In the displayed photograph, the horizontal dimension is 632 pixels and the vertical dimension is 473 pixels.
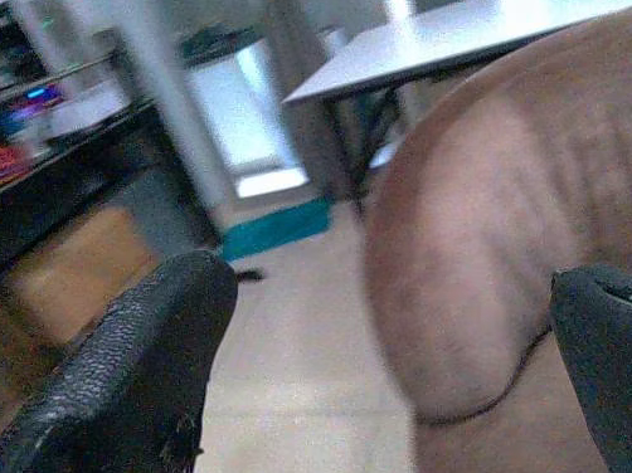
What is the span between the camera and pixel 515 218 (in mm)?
660

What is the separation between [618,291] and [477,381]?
22.58 inches

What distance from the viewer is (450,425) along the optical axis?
0.635 m

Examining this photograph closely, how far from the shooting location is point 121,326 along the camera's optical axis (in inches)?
2.72

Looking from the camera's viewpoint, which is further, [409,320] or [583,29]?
[583,29]

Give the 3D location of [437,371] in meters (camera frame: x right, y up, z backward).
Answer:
(0.143, -0.158, -0.585)

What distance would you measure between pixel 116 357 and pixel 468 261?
588 millimetres

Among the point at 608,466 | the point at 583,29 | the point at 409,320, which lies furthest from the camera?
the point at 583,29

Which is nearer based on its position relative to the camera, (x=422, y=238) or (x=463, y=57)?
(x=422, y=238)

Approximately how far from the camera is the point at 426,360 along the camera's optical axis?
58.1 centimetres

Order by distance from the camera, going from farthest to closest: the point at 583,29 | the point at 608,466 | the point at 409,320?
1. the point at 583,29
2. the point at 409,320
3. the point at 608,466

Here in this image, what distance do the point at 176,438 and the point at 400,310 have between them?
528mm

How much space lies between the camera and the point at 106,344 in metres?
0.066

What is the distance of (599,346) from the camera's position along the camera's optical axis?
8.0 cm

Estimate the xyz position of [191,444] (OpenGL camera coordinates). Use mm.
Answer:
(-18, -31, -75)

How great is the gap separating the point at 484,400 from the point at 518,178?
0.293m

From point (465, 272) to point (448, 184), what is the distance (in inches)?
4.50

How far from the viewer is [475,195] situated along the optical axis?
642 mm

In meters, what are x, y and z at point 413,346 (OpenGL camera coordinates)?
(0.113, -0.127, -0.580)

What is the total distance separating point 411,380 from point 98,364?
1.872 ft

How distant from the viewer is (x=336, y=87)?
3.083 ft

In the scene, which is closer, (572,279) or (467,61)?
(572,279)

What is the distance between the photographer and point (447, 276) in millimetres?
593
